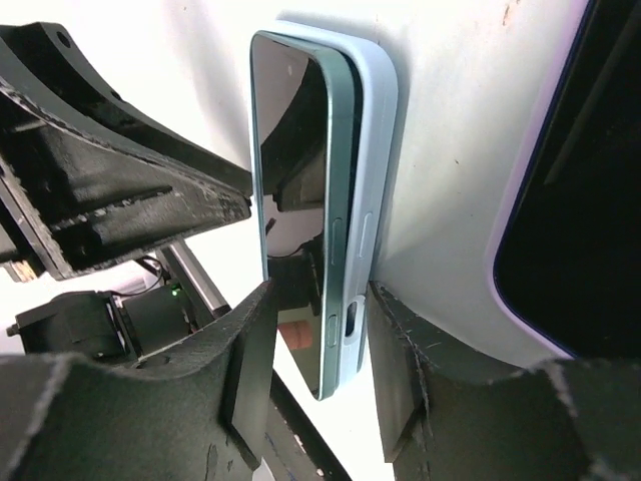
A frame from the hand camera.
Input: how far the point at [392, 30] from the point at [64, 216]
I need it in cm. Reply in plain English.
Output: The point at [392, 30] and the point at [64, 216] are 14.6 cm apart.
Input: Which has the larger distance to the camera, the point at [392, 30] or the point at [64, 216]? Reply in plain English.
Output: Between the point at [392, 30] and the point at [64, 216], the more distant from the lens is the point at [64, 216].
Input: Could you estimate how far the point at [290, 287] is from the camera? I need it in cm. Reply in plain English.
Output: The point at [290, 287] sits 17.1 cm from the camera.
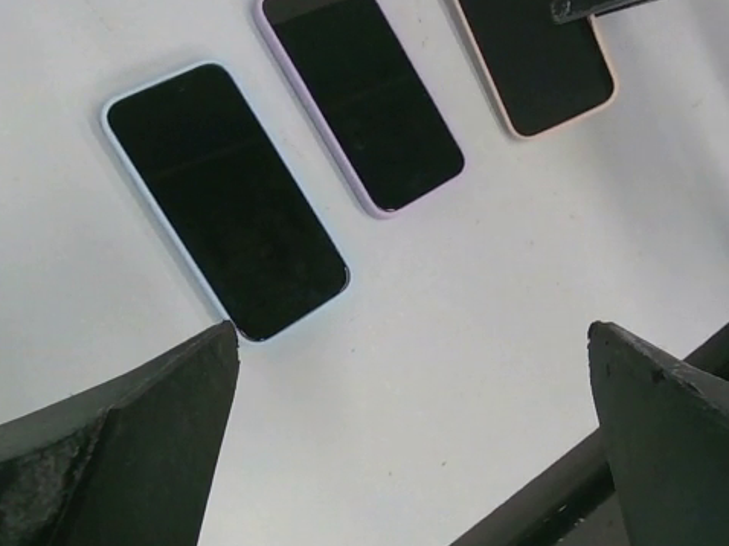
Input: how far the point at [647, 250] from the point at [391, 365]
I need it in cm. Reply in plain English.
Output: The point at [647, 250] and the point at [391, 365] are 21.7 cm apart.
Input: Could you estimate how far the point at [647, 250] is from the camera? I need it in cm. Reply in plain English.
Output: The point at [647, 250] sits 42.4 cm from the camera.
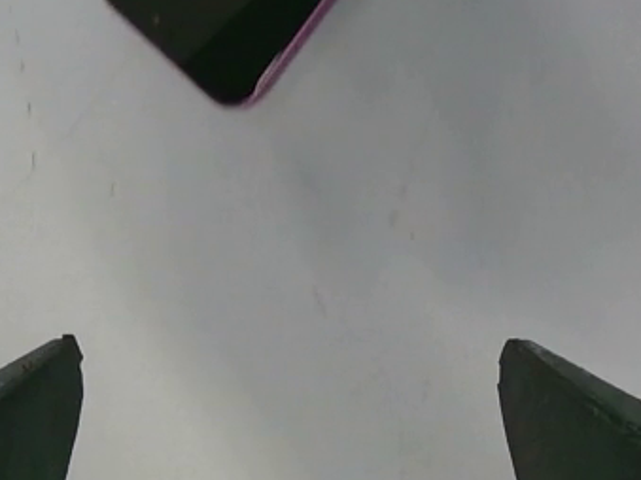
Input: how far the point at [424, 237] from the point at [53, 265]
I need it in cm. Reply in plain English.
Output: The point at [424, 237] and the point at [53, 265] are 14.7 cm apart.
Input: Could you estimate how far the point at [424, 237] is from the camera? I need it in cm. Reply in plain English.
Output: The point at [424, 237] sits 22.8 cm from the camera.
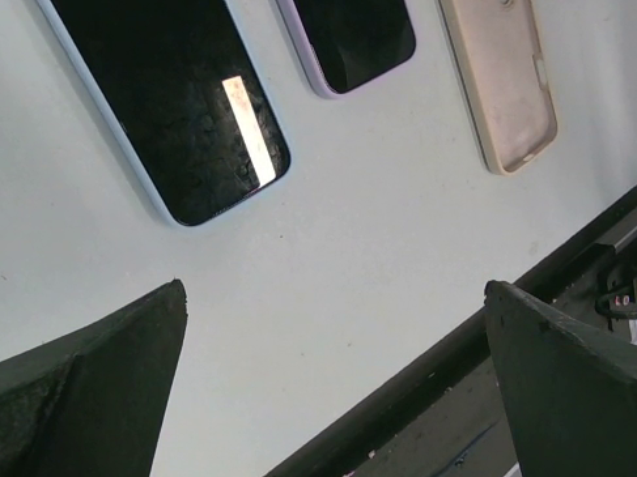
Input: how far the point at [58, 49] from the point at [118, 382]
I need it in cm. Reply in plain English.
Output: The point at [58, 49] and the point at [118, 382] are 16.9 cm apart.
Input: Could you estimate how far the point at [423, 387] is from the camera? I need it in cm. Reply in plain English.
Output: The point at [423, 387] sits 37.5 cm from the camera.
